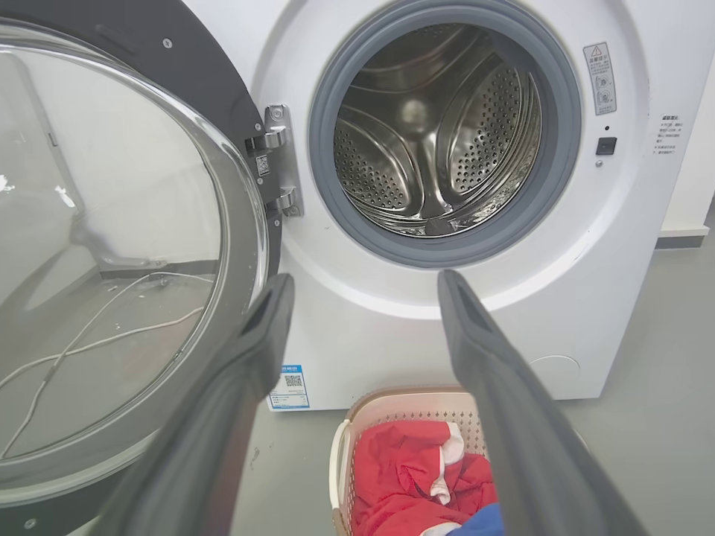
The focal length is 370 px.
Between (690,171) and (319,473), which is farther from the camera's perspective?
(690,171)

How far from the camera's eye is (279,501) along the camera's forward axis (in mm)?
575

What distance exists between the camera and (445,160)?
0.804m

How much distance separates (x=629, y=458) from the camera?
1.851ft

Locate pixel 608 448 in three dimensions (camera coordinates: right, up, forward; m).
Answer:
(0.421, -0.306, 0.584)

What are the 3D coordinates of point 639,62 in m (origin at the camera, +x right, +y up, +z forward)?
(0.316, 0.232, 0.372)

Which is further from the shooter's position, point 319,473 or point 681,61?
point 319,473

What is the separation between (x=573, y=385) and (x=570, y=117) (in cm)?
45.9

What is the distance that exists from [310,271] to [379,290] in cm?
10.7

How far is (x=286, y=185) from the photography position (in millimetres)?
481

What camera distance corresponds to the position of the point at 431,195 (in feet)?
2.707

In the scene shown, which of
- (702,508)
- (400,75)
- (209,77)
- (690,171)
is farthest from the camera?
(690,171)

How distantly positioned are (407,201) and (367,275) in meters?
0.345

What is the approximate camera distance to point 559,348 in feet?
1.892

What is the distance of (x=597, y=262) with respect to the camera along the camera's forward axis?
493 millimetres

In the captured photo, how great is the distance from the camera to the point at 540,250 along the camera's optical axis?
50.9cm

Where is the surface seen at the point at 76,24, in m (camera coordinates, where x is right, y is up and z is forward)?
(-0.189, 0.164, 0.241)

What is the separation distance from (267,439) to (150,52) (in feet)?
2.015

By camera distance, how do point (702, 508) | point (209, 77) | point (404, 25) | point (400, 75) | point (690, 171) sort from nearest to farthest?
point (209, 77)
point (404, 25)
point (702, 508)
point (400, 75)
point (690, 171)

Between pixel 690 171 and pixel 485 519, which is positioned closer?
pixel 485 519

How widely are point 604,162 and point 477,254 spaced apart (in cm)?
20.0

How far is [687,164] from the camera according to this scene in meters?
0.966

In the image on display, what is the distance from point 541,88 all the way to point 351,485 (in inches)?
21.78
